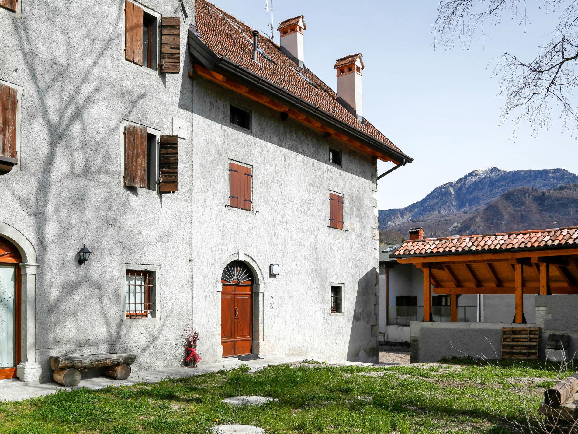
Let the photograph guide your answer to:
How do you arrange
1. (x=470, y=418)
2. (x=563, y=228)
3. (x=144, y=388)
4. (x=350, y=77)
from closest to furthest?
(x=470, y=418) → (x=144, y=388) → (x=563, y=228) → (x=350, y=77)

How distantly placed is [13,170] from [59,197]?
947 mm

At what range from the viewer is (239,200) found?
13.1 m

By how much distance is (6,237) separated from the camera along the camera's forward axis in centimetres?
860

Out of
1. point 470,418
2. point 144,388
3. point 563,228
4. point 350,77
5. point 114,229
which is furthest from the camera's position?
point 350,77

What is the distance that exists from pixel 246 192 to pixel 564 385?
916 centimetres

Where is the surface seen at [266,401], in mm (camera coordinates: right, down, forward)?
(-304, 2531, 7344)

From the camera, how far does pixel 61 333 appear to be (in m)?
9.17

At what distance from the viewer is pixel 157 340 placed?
35.3 ft

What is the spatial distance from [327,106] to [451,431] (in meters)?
12.8

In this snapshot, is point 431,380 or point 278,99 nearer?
point 431,380

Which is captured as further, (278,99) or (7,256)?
(278,99)

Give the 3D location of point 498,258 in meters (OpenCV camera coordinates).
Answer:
(5.61, 1.11, 14.36)

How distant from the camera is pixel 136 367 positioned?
33.9ft

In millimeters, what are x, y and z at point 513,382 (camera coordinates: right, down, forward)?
(3975, 2924, 9465)

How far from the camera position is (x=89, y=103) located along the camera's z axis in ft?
32.6

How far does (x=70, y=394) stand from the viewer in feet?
24.4

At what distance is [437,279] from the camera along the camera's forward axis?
17.4 m

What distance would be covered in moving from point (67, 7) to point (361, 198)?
1115 cm

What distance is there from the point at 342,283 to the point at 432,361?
3.53m

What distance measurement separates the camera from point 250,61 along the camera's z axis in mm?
14317

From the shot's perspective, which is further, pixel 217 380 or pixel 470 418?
pixel 217 380

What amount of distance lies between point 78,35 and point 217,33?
5.07 m
